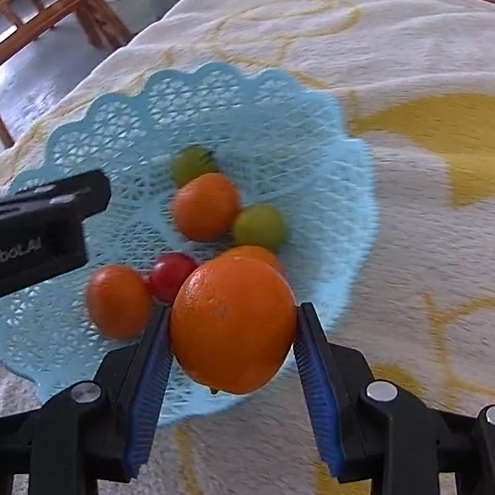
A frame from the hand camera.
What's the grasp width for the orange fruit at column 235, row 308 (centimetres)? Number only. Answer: 3.4
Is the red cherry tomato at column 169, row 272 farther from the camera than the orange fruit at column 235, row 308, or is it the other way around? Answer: red cherry tomato
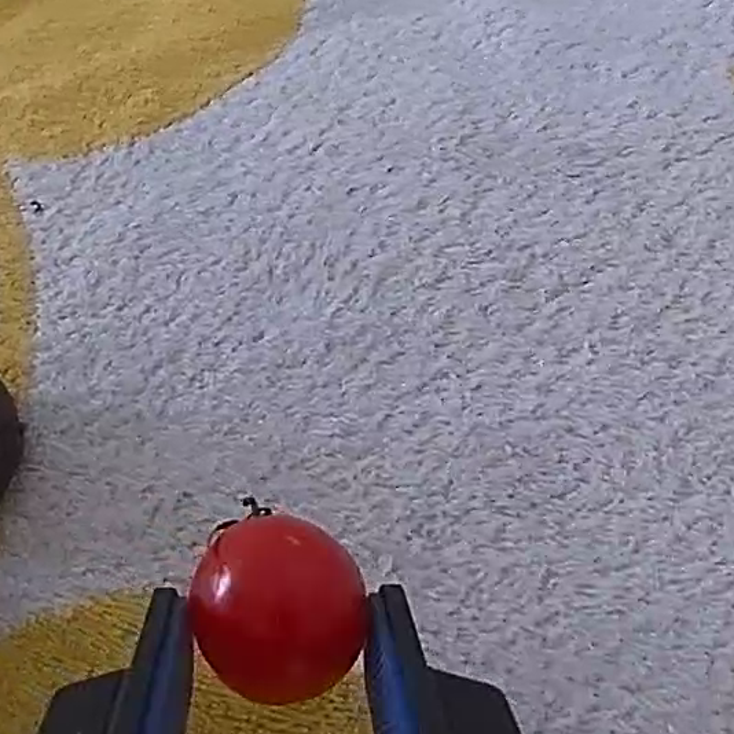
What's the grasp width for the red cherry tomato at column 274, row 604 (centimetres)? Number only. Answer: 2.4
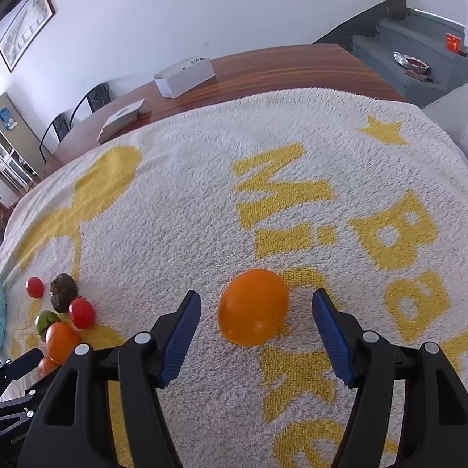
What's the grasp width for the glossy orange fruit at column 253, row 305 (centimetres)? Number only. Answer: 3.4
